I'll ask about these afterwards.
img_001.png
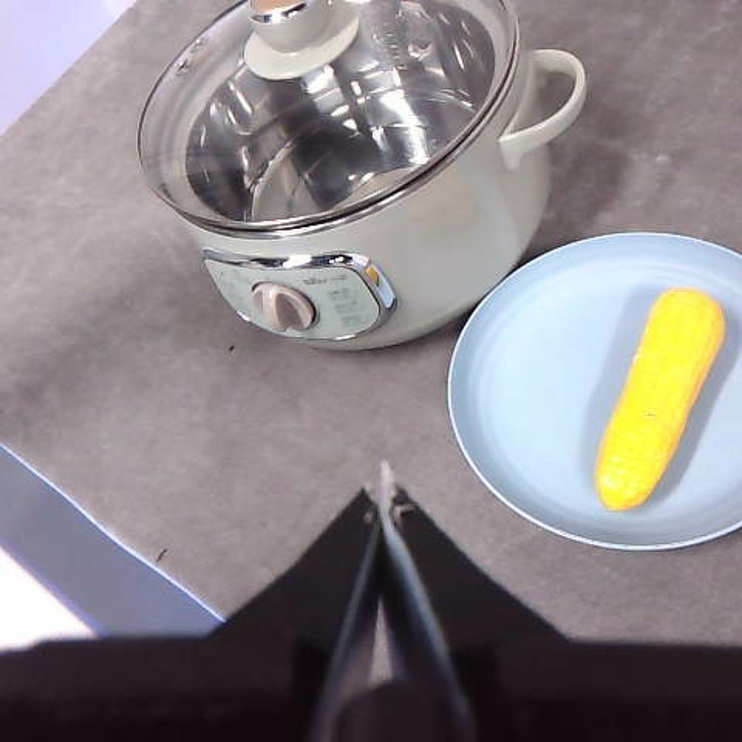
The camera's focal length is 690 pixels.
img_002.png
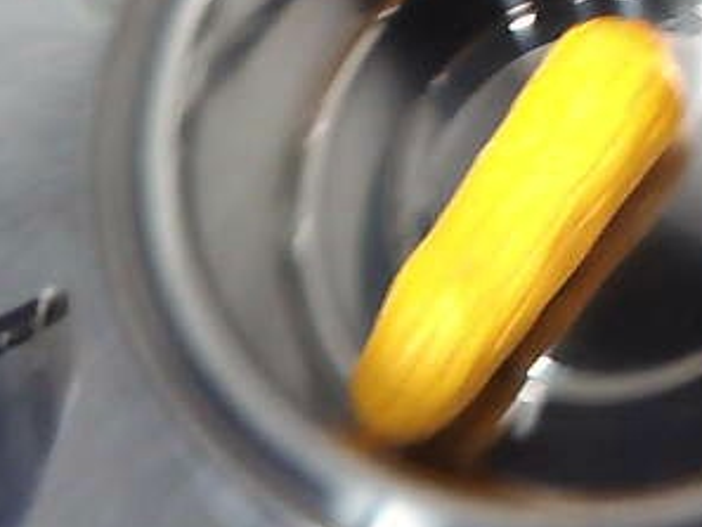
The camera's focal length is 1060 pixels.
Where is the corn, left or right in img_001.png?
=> Right.
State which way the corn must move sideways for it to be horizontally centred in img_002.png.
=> Left.
